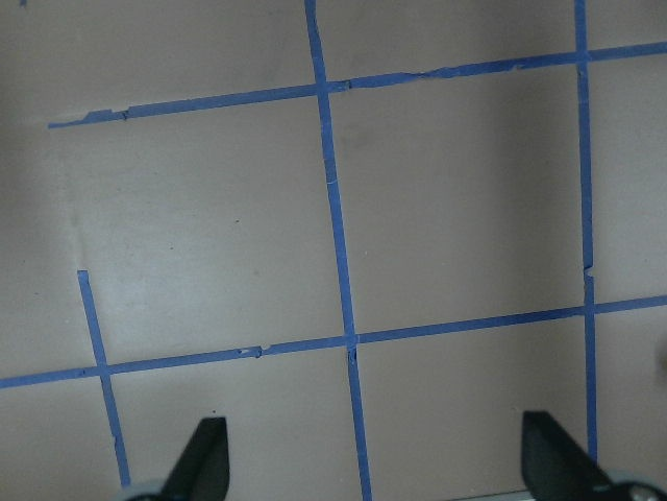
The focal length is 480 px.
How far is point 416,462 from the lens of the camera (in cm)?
50.3

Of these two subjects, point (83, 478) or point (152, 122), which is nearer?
point (152, 122)

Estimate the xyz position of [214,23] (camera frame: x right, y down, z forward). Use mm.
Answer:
(-111, -198, 425)

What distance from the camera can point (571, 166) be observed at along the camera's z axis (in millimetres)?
454

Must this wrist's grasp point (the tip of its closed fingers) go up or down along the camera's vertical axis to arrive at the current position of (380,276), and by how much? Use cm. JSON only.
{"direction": "up", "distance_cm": 3.2}

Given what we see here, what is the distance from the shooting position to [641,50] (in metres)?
0.437

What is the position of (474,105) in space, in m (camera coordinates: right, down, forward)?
(0.124, -0.130, 0.442)

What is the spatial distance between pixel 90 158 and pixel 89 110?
4.3 cm

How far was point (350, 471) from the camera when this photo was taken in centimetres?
50.3

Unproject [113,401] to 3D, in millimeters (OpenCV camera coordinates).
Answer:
(-228, 154, 483)

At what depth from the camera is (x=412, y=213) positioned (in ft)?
1.503

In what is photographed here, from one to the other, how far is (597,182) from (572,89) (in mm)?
90

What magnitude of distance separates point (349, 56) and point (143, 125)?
0.197 meters

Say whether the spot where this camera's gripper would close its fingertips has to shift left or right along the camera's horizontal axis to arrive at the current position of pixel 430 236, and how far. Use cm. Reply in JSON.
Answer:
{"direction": "right", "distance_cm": 7.7}

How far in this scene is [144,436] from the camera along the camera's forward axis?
491 millimetres

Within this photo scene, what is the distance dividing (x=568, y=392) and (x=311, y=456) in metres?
0.273

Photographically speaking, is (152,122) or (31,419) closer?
(152,122)

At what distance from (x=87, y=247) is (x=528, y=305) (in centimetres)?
43.1

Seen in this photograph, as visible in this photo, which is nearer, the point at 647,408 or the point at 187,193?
the point at 187,193

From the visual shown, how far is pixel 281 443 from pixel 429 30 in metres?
0.424

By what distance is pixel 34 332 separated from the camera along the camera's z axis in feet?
1.538

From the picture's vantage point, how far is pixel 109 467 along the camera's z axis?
0.496m

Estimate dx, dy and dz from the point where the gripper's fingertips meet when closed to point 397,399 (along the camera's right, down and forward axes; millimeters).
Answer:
(48, 94, 331)

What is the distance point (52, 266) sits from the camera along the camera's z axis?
0.458 metres

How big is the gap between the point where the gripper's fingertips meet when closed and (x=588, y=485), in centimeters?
6.8
